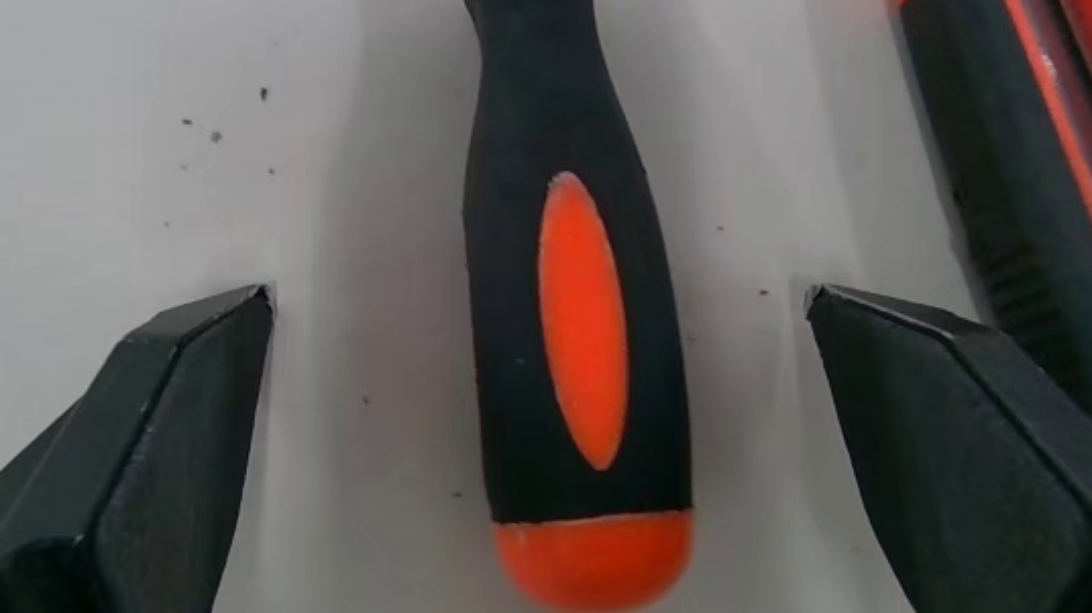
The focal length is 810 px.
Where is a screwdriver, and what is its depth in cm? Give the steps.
Position in the image: (581, 381)
Edge pixels: (464, 204), (649, 189)
Apparent size = √((649 - 464)² + (204 - 189)²) = 186 px
Physical size ≈ 2.1 cm
Depth = focal length × physical size / apparent size = 810 × 2.1 / 186 = 9.1 cm
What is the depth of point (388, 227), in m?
0.107
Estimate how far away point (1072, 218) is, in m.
0.095
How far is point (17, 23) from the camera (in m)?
0.115
